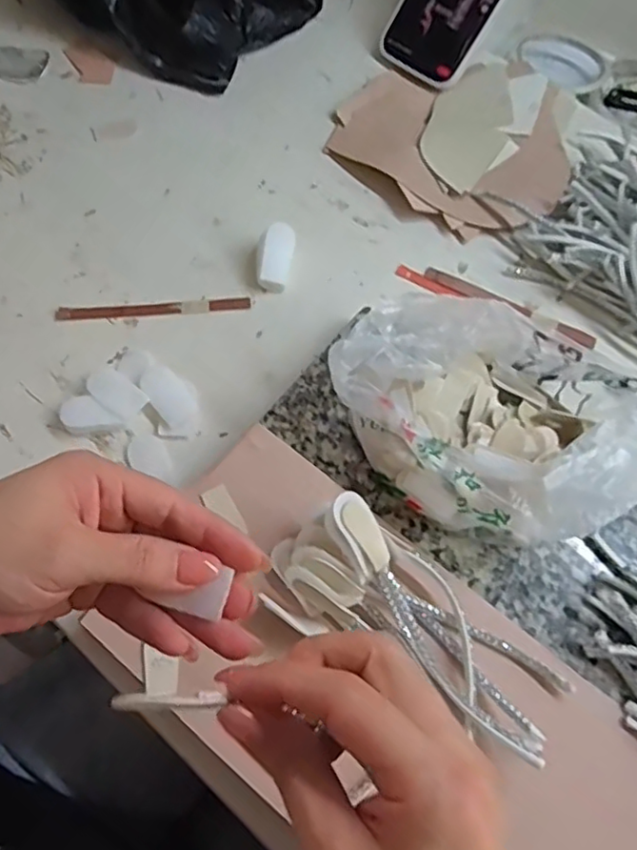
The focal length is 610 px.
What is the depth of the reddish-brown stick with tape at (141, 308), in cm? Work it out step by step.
Edge pixels: (54, 315), (252, 303)
True size ~ 14.4 cm
Size in the image = sqrt((252 - 54)**2 + (315 - 303)**2) = 198 px
Distance = focal length * true size / size in the image = 610 * 14.4 / 198 = 44.4 cm
